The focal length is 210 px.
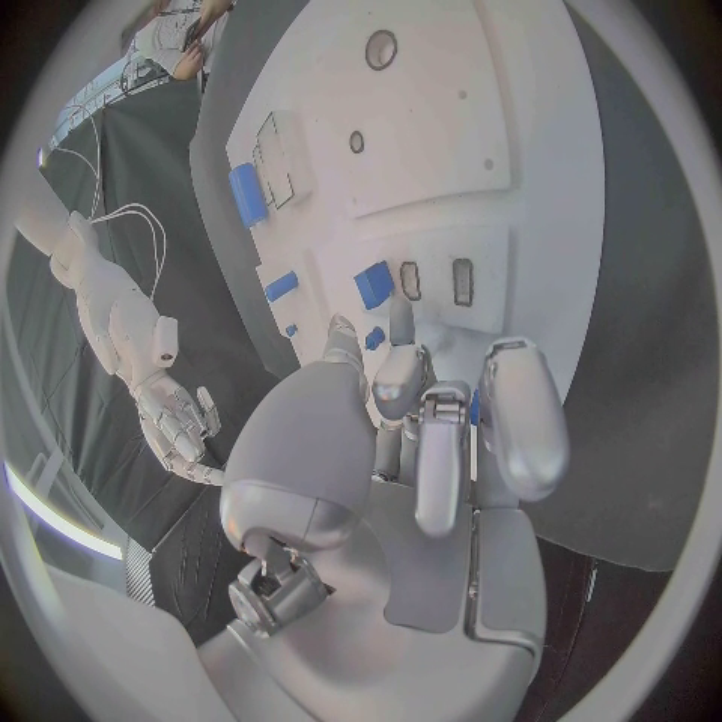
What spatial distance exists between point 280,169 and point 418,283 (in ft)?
0.481

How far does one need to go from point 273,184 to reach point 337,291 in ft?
0.365

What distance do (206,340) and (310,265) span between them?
3.327 ft

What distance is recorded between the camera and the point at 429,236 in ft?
0.359

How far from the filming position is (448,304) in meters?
0.122

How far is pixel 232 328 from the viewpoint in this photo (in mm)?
964

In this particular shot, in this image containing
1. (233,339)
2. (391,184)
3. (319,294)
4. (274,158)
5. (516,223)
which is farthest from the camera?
(233,339)

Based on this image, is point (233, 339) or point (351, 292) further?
point (233, 339)

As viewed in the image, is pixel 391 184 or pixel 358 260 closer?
pixel 391 184

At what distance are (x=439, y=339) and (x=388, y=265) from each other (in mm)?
59

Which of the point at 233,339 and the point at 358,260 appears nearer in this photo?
the point at 358,260

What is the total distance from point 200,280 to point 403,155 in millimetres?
1097

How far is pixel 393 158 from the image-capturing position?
9.6 cm

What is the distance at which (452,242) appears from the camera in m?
0.102

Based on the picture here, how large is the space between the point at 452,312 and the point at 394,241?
53 mm

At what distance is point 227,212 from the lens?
0.308 meters

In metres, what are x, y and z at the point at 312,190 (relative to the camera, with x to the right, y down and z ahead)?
(-0.046, -0.124, 0.154)

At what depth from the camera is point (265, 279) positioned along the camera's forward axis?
11.00 inches

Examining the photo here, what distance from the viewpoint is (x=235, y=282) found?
46.4 cm

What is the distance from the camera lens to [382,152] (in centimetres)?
9.8

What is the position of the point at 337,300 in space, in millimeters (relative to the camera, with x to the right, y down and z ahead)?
(-28, -54, 209)

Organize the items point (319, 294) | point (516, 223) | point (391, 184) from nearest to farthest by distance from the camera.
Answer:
point (516, 223)
point (391, 184)
point (319, 294)

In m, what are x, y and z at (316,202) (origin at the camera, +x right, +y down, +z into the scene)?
(-0.043, -0.116, 0.159)
